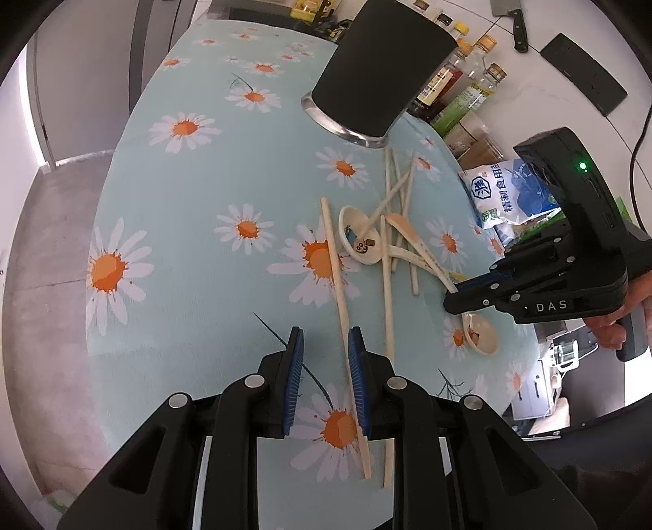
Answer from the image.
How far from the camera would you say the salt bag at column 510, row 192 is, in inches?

11.8

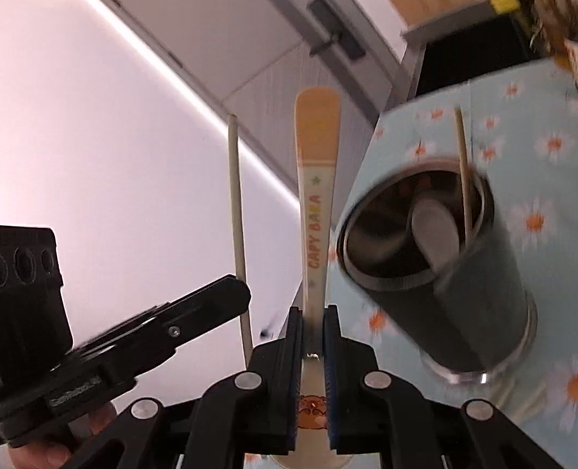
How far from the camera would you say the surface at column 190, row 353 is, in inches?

55.8

